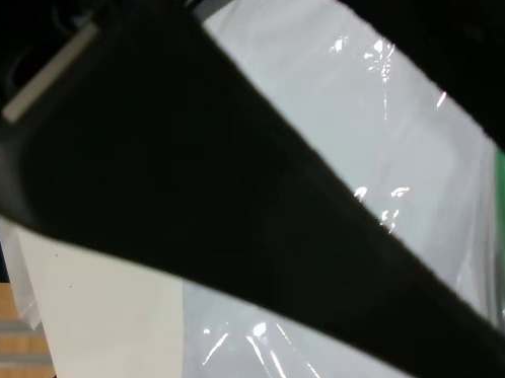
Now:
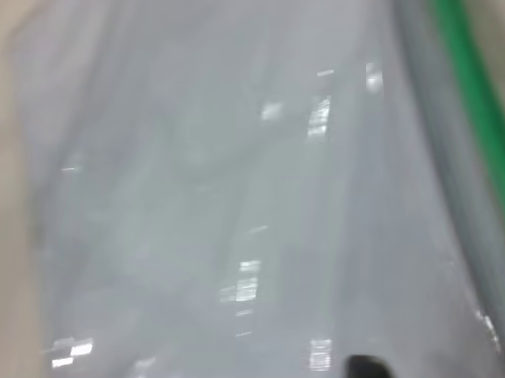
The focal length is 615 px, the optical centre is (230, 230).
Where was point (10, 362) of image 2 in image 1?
[160, 307]
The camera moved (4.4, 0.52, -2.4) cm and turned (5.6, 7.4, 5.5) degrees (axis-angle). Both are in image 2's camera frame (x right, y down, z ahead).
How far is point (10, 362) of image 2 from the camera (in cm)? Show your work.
Same point in image 1: (160, 307)
Lens distortion: small
Without the rotation = (160, 307) rotated by (-5.6, -7.4, -5.5) degrees = (87, 382)
Disparity in x = 87 − 10 = 77 px
Pixels from centre = 87 − 230 = -143 px
Depth = (focal length × move right − pixels from centre × move ahead) / disparity = (615 × 4.4 − (-143) × (-2.4)) / 77 = (2706 − 343.2) / 77 = 2362.8 / 77 = 30.7 cm
